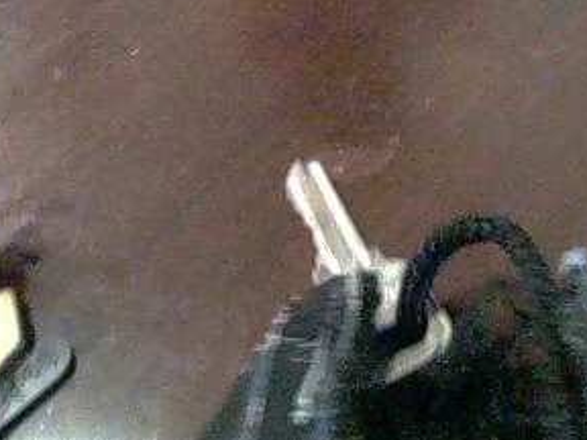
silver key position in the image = (327,221)
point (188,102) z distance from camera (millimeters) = 171
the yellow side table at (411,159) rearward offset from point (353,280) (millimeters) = Not in frame.
